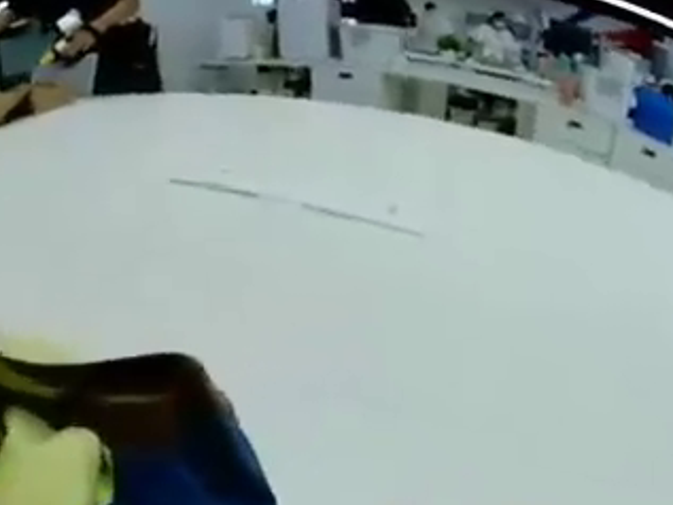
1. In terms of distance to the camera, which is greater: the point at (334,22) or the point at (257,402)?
The point at (334,22).
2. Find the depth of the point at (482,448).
About 19.3 centimeters.
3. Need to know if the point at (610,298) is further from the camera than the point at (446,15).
No.
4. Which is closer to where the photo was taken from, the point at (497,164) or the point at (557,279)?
The point at (557,279).
